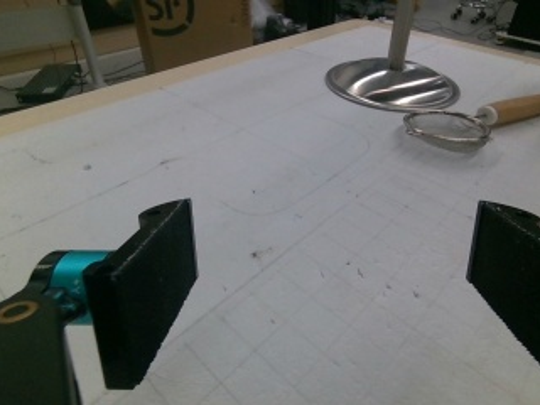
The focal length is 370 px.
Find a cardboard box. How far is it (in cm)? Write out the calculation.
Pixel: (191, 29)
Edge pixels: (139, 36), (250, 28)
Apparent size = √((250 − 139)² + (36 − 28)²) = 111 px
Real size ≈ 52.2 cm
Distance from the camera = focal length × real size ÷ apparent size = 370 × 52.2 ÷ 111 = 174.0 cm
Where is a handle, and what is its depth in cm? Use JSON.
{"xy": [512, 110], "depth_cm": 33.3}
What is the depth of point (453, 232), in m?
0.229
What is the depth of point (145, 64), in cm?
178.9
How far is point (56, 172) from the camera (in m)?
0.263
